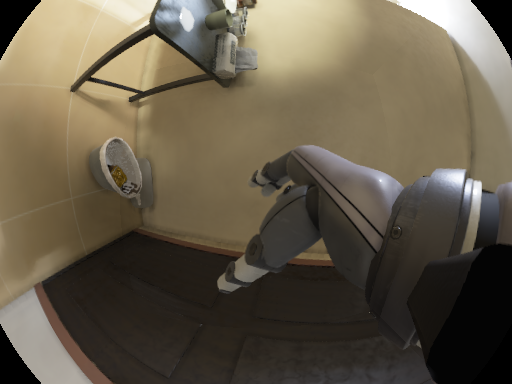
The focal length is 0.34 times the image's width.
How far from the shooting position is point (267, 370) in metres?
0.28

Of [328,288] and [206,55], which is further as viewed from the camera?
[328,288]

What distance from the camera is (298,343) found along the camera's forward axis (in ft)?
1.22

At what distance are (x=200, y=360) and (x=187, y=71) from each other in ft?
4.49

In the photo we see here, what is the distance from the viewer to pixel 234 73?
2.063 feet

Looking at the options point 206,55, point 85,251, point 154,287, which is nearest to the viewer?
point 206,55

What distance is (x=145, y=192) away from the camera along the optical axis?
1.03 meters

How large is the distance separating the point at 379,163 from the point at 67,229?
1716 millimetres

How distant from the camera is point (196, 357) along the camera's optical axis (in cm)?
31.1

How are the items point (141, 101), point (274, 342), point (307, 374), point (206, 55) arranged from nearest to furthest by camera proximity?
point (307, 374)
point (274, 342)
point (206, 55)
point (141, 101)

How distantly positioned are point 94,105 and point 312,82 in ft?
4.08

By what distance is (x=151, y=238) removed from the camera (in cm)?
97.8

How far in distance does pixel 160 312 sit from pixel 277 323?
41.3cm

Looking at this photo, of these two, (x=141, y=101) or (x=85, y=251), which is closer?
(x=85, y=251)

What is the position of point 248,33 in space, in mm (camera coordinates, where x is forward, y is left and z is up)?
(721, 44, 936)

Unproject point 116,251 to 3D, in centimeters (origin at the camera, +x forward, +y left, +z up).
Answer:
(75.5, 83.0, -35.4)

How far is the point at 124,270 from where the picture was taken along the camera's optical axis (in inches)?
24.32

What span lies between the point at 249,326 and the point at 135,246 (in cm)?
81.7

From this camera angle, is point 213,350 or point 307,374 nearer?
point 307,374

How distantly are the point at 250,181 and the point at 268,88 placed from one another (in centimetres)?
78.9

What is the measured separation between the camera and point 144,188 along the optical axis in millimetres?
1027

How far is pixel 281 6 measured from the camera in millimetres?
628

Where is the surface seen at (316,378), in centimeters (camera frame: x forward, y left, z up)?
(24.2, -15.8, -48.8)
